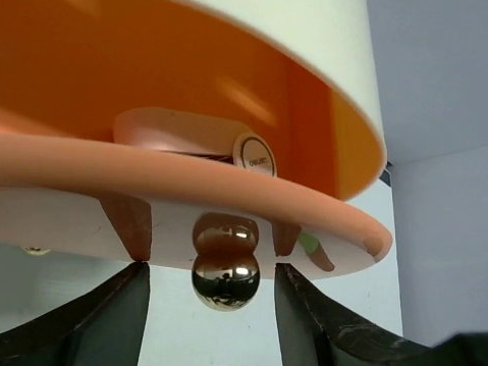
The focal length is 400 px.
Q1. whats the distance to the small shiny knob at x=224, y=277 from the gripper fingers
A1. 2.9 centimeters

